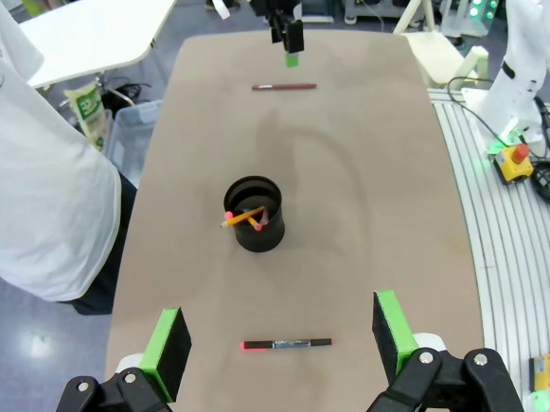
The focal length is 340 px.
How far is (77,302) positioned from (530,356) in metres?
1.036

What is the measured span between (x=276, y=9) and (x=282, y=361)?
556 mm

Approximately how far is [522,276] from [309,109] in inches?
23.66

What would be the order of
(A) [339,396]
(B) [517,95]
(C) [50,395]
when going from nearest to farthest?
(A) [339,396]
(B) [517,95]
(C) [50,395]

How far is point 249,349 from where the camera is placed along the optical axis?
1.539 feet

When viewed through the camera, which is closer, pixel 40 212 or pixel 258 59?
pixel 40 212

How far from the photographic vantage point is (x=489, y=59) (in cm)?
219.3

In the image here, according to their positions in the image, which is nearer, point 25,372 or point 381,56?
point 381,56

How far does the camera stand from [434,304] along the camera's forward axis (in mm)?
484

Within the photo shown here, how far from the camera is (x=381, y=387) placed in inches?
17.09

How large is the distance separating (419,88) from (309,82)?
25.5cm

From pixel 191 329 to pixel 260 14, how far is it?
0.523 metres

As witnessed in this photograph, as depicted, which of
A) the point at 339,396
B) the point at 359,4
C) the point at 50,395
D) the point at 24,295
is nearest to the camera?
the point at 339,396

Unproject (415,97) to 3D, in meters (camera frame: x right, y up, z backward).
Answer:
(0.309, 0.241, -0.691)

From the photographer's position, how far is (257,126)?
0.675 metres

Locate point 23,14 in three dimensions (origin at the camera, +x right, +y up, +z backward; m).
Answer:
(-3.258, 2.510, -3.066)

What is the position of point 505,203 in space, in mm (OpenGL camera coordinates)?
(557, 9, -698)

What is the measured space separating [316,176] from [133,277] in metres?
0.365

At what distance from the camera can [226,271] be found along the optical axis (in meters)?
0.537

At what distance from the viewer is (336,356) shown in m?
0.462

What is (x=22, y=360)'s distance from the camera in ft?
4.380

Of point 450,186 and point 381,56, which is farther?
point 381,56

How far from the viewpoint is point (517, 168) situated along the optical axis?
0.675 metres
